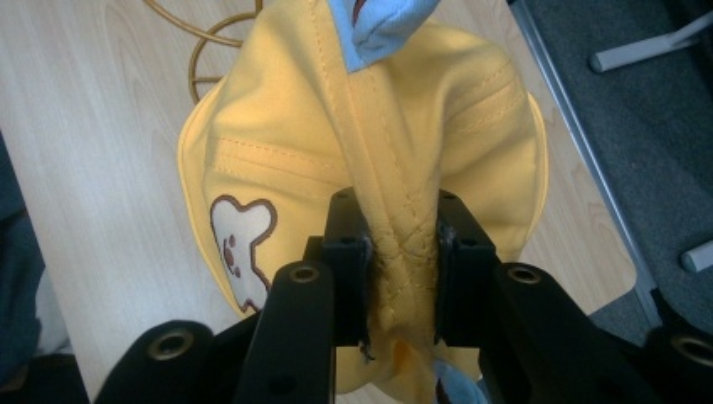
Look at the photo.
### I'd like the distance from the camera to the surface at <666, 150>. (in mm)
1305 mm

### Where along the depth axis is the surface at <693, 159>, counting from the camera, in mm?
1324 mm

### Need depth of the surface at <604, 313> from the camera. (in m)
1.155 m

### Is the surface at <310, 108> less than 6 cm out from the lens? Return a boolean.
false

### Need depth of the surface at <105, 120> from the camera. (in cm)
36.4 cm

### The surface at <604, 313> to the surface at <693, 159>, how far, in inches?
27.4 in

